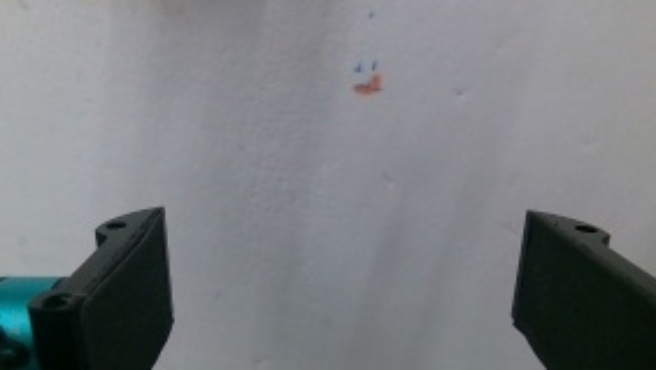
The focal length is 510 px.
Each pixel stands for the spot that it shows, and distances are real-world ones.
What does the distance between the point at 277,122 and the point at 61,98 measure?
0.08 meters

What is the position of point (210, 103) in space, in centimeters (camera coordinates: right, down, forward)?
(-4.0, -2.8, 17.1)

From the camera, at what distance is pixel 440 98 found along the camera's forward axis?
0.535 ft

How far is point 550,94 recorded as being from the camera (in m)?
0.16

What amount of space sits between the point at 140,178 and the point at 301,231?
6.1cm

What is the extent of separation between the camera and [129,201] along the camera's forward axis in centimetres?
18.1

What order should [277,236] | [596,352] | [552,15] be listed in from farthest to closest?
[277,236], [552,15], [596,352]

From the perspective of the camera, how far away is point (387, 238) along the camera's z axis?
17.4 centimetres

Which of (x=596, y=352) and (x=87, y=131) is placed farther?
(x=87, y=131)

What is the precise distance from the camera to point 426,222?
0.17 meters

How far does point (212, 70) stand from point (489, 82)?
0.09 m

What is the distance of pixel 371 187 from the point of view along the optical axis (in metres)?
0.17

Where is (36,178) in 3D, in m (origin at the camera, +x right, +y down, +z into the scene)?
(-0.110, -0.003, 0.184)

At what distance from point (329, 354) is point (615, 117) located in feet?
0.40

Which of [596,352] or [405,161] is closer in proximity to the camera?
[596,352]

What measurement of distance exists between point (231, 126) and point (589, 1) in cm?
11.5

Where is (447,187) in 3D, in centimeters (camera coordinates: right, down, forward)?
(3.9, 0.1, 16.8)

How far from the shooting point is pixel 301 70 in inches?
6.54

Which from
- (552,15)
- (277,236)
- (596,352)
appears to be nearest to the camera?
(596,352)

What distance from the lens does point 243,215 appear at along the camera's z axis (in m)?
0.18

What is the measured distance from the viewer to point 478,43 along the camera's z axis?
6.26 inches
